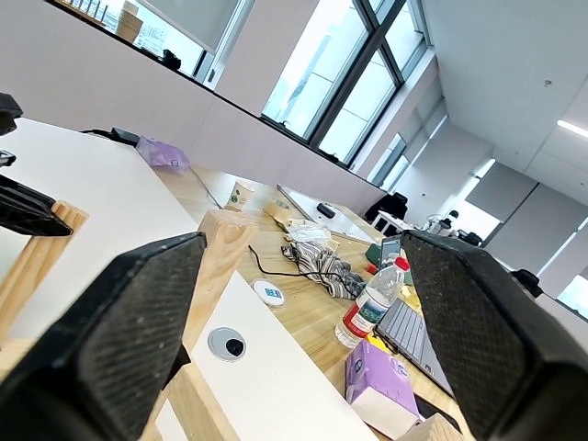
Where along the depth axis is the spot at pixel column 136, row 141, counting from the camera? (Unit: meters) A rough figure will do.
That's 0.90 m.

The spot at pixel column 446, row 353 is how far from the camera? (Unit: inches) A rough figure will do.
The depth is 3 in.

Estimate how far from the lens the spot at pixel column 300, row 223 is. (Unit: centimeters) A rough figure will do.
113 cm from the camera.

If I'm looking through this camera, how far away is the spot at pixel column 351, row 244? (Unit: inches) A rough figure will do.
It's roughly 55 in from the lens.

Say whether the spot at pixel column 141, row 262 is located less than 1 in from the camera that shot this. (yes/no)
no

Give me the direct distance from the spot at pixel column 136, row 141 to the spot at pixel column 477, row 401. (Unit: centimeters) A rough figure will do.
approx 106 cm

